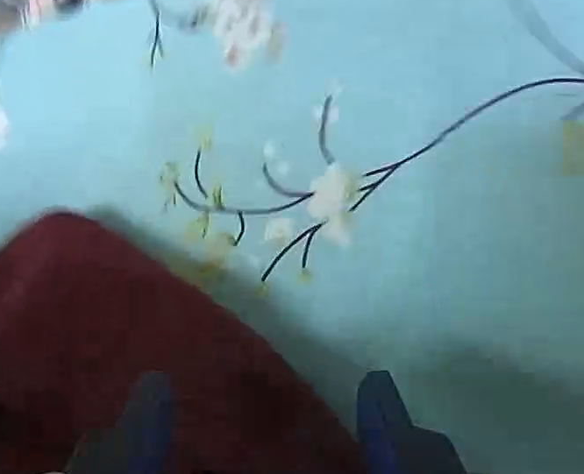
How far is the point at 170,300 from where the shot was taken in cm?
18.4

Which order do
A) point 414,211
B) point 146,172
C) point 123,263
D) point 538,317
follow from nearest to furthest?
1. point 538,317
2. point 414,211
3. point 123,263
4. point 146,172

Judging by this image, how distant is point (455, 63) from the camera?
16.9 cm

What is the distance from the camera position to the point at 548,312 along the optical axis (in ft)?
0.460

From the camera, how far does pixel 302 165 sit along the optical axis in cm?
19.0

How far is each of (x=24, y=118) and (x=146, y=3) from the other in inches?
3.96

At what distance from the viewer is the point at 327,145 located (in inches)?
7.37

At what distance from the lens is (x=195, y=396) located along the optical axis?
0.166m

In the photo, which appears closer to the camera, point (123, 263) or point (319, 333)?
point (319, 333)

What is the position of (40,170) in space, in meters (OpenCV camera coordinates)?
(-0.131, -0.035, 0.259)

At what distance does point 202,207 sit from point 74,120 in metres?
0.104

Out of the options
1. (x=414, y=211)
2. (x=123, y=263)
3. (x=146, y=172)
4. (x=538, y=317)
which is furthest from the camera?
(x=146, y=172)

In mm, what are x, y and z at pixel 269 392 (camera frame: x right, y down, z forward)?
(-7, 48, 162)

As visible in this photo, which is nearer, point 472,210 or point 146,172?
point 472,210

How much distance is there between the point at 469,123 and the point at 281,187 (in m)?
0.069

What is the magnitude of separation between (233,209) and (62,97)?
138 millimetres

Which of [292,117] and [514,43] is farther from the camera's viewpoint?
[292,117]

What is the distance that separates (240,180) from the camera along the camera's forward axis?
0.200 m

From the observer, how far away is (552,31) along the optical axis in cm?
15.4

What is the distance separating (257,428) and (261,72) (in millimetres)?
133

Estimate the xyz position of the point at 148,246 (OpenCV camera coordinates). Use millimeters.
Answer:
(-58, 4, 212)

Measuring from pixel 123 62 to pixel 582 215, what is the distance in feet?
0.696

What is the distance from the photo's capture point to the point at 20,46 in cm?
29.9
